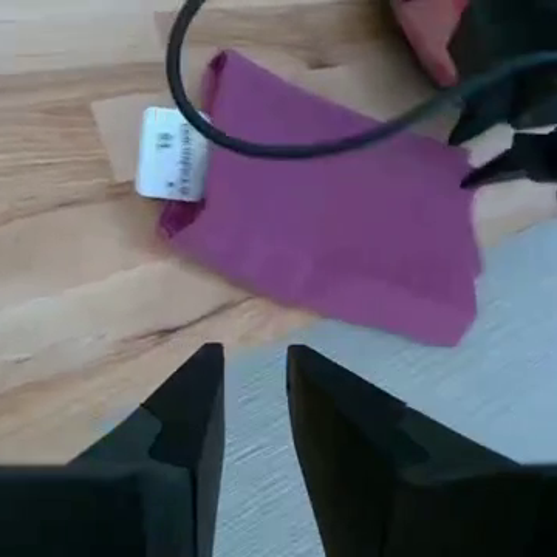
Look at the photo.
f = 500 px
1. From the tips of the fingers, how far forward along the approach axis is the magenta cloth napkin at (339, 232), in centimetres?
That'd be 22.0 cm.
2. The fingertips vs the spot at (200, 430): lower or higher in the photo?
The fingertips are higher in the photo.
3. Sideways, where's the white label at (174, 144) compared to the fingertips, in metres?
That's 0.035 m to the left.
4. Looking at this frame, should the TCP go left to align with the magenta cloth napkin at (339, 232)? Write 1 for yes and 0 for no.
0
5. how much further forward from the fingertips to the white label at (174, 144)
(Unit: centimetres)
Still 18.8 cm.
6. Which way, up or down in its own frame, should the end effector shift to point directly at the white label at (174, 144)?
To aim directly at the white label at (174, 144), the end effector must shift, in its own frame, up.
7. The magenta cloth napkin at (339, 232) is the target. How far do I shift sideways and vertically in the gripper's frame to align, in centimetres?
It's 6.8 cm to the right and 2.4 cm down in the gripper's frame.
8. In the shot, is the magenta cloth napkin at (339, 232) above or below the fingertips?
The magenta cloth napkin at (339, 232) appears above the fingertips in the shot.
